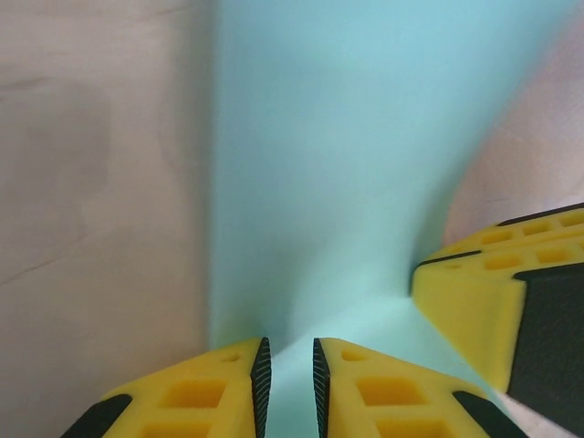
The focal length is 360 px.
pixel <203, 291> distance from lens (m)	0.08
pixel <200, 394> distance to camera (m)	0.07
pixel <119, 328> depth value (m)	0.07
